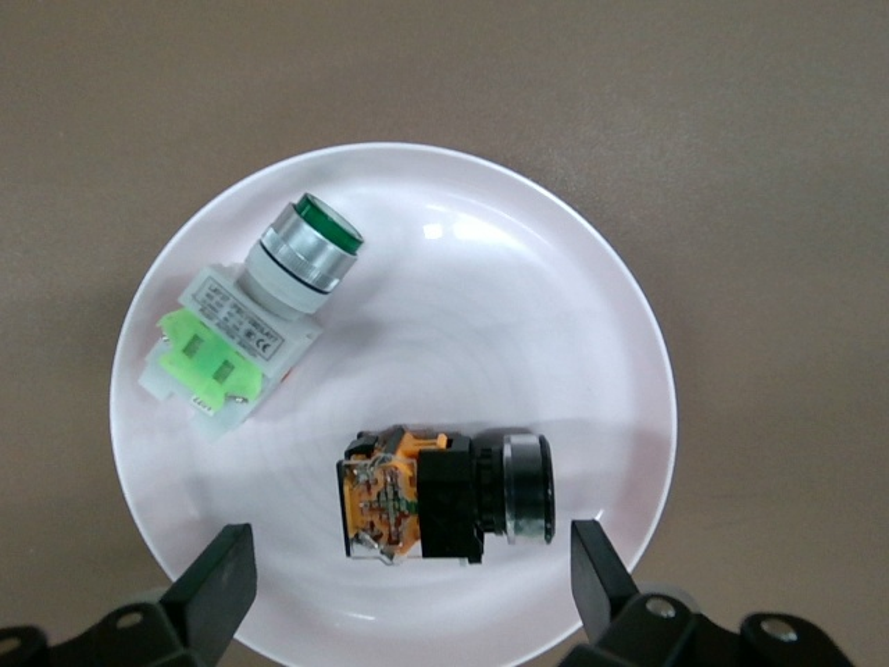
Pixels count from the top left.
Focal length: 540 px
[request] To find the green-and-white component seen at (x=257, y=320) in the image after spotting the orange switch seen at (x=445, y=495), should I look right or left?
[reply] Left
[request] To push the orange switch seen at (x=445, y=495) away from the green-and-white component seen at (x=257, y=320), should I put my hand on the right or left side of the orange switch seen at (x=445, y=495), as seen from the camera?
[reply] Left
